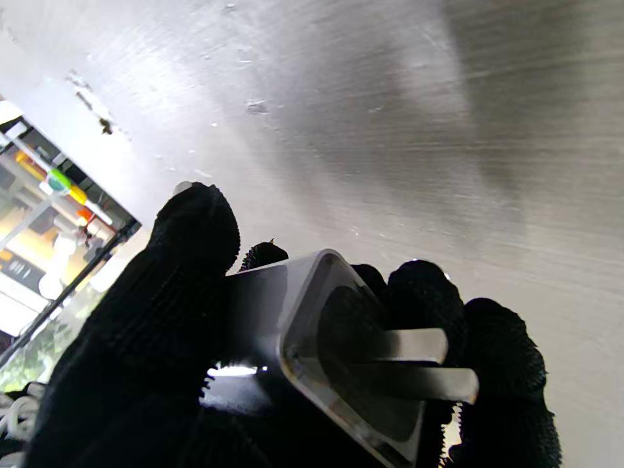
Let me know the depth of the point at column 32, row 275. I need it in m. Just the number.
2.366
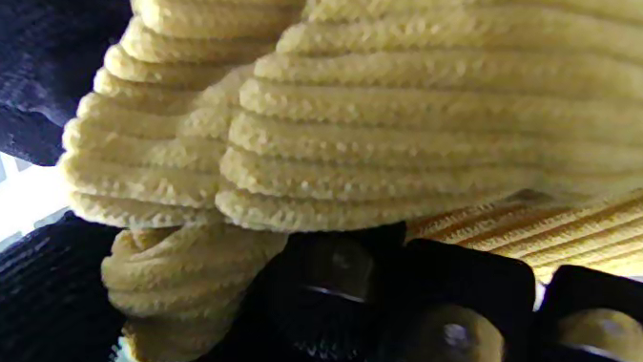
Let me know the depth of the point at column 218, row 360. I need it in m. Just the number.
0.102
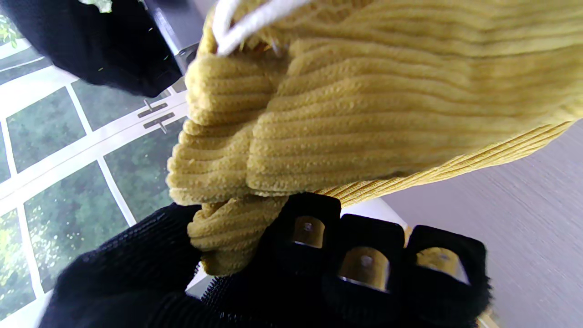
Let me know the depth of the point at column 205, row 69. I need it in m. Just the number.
0.081
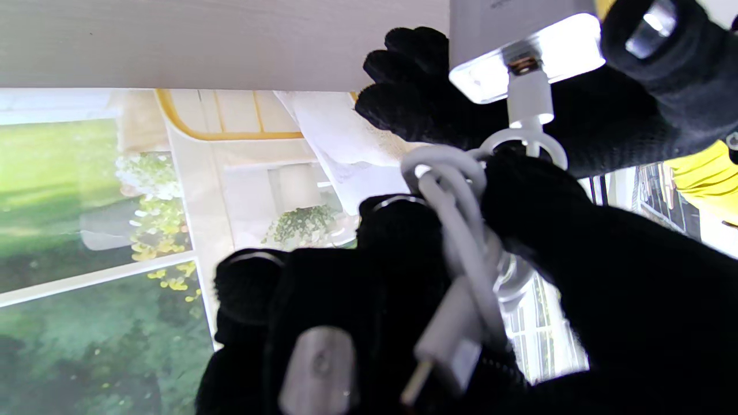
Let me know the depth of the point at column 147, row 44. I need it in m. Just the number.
0.286
